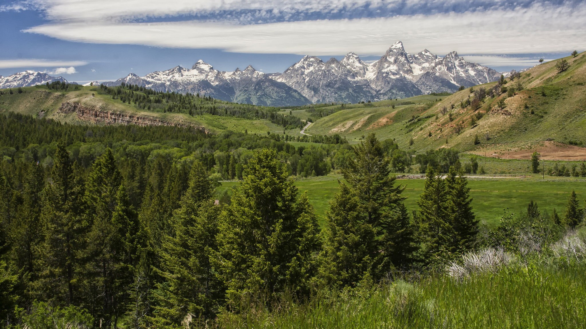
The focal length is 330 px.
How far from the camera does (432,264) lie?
68.4 feet

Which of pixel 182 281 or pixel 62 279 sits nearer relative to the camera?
pixel 182 281

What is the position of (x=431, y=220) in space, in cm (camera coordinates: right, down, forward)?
(1529, 625, 3662)

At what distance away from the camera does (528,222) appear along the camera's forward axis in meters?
26.3

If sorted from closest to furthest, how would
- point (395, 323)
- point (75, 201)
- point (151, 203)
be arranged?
point (395, 323) → point (75, 201) → point (151, 203)

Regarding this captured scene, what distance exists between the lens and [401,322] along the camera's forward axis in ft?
15.9

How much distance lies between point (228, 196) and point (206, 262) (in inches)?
1656

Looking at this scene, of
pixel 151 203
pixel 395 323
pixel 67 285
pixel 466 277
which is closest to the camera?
pixel 395 323

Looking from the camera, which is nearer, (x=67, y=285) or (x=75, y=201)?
(x=67, y=285)

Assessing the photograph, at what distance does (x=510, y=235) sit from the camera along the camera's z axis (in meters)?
20.1

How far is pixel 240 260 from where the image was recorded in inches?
843

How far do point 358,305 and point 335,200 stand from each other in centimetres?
2526

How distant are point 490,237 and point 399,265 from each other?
12.7 metres

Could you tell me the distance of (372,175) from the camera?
34.4 m

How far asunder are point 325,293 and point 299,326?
336 centimetres

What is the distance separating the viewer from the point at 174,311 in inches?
1049

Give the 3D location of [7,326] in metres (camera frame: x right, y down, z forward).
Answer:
(-14.44, 8.22, 16.73)

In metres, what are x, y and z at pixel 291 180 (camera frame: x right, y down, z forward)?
(-0.13, 1.12, 23.44)

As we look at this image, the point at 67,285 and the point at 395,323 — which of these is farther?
the point at 67,285

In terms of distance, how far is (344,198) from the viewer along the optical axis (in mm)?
29672

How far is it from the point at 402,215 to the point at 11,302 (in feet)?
112

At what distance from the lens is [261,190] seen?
21.6m

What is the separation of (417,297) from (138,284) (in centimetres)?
3281
